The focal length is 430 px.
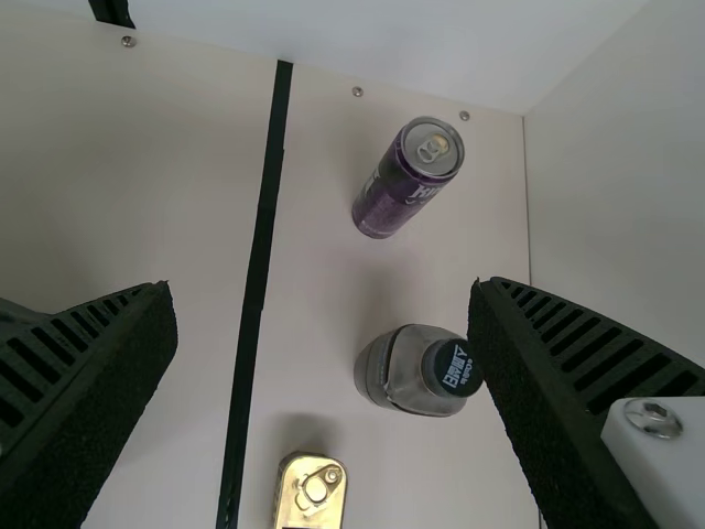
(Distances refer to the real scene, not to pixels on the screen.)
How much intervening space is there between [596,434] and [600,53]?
1.651 feet

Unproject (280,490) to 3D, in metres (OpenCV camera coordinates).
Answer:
(-0.060, 0.186, 0.352)

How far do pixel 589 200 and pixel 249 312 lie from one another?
1.185 feet

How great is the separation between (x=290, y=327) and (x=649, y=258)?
328 millimetres

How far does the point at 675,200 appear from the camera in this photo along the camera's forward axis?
348 mm

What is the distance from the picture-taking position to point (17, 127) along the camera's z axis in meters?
0.412

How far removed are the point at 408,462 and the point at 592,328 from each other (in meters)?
0.383

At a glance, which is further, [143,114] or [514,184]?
[514,184]

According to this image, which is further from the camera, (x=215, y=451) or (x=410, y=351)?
(x=215, y=451)

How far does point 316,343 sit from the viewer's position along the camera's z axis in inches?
16.92

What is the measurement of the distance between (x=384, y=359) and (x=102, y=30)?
0.453m

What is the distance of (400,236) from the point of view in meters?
0.481

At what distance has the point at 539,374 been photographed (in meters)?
0.078

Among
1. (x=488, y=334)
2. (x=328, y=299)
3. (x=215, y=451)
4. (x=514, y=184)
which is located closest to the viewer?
(x=488, y=334)

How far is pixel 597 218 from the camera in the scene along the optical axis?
1.395 ft

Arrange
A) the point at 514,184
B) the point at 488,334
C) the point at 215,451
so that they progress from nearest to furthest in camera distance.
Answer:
the point at 488,334, the point at 215,451, the point at 514,184

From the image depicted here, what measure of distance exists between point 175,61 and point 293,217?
0.217 m

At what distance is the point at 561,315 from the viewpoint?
9.1 cm

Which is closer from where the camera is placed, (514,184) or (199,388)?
(199,388)

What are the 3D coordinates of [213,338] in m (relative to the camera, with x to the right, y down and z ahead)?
(-0.132, 0.071, 0.407)

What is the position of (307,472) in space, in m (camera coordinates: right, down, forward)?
(-0.037, 0.172, 0.355)

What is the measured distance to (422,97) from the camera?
53.8 cm

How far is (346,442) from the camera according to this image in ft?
1.355
